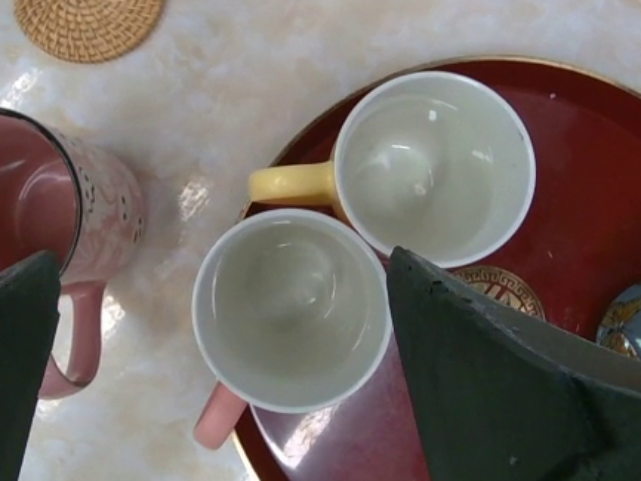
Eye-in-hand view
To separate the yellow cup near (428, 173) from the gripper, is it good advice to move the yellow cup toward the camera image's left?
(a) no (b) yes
a
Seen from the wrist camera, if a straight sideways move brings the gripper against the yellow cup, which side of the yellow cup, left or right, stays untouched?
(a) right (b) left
a
